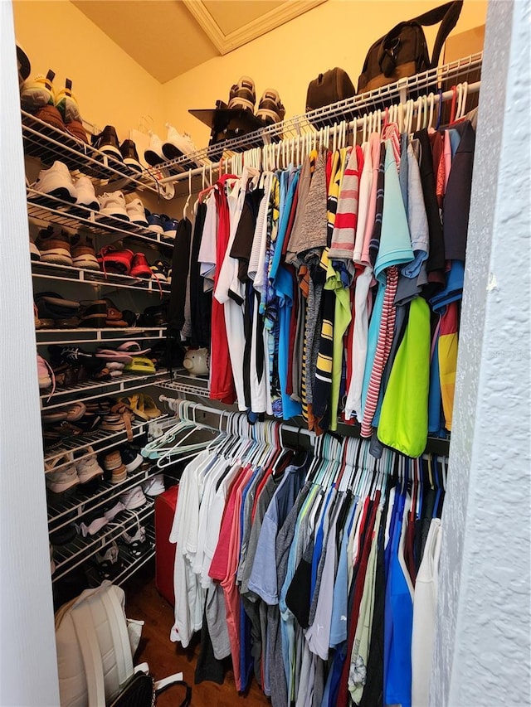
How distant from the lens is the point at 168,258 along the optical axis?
1.57 m

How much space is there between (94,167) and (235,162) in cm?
61

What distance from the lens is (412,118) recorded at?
0.83 metres

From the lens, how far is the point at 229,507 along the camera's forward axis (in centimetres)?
89

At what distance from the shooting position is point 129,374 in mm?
1285

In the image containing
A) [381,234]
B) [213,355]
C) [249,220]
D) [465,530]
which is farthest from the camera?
[213,355]

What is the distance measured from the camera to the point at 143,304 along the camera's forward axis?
1536mm

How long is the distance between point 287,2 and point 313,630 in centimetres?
242

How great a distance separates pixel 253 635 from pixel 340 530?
0.54 m

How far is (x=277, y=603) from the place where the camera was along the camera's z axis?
0.81 metres

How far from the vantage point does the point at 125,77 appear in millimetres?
1486

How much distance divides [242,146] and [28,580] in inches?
55.6

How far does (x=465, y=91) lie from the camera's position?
0.72 m

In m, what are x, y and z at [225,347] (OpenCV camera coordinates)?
(-0.15, -0.02, 1.03)

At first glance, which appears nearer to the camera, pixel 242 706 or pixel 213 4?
pixel 242 706

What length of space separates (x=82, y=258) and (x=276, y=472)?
106 cm

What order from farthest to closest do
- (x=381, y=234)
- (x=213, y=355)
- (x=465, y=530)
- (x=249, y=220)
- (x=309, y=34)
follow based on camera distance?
(x=309, y=34)
(x=213, y=355)
(x=249, y=220)
(x=381, y=234)
(x=465, y=530)

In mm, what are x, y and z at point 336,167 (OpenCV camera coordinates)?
(195, -513, 754)

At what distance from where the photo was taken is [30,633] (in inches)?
16.8

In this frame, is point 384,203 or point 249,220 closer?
point 384,203

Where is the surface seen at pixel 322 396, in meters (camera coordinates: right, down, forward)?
(0.16, 0.12, 0.77)

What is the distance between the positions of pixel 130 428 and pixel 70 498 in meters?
0.33

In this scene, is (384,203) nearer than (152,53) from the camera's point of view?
Yes
